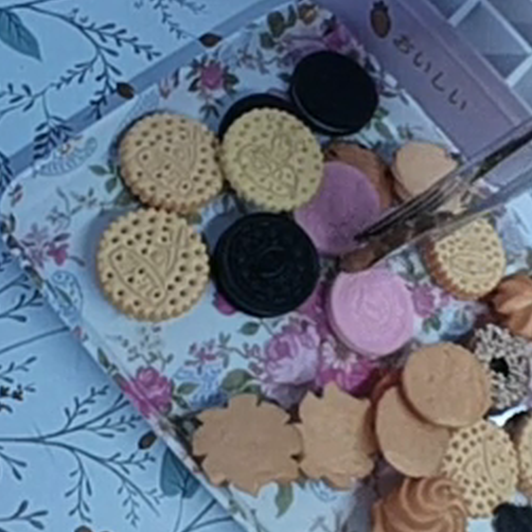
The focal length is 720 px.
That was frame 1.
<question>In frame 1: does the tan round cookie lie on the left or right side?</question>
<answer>left</answer>
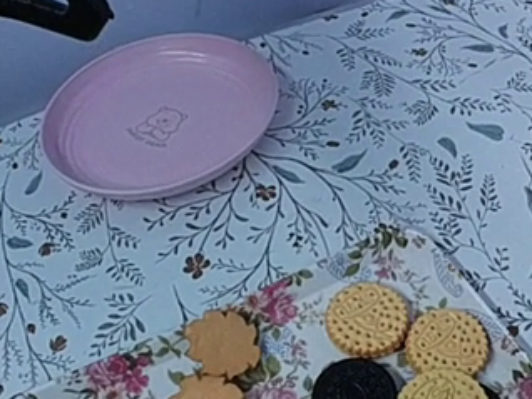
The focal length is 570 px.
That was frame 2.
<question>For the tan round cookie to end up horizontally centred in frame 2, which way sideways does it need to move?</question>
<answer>left</answer>
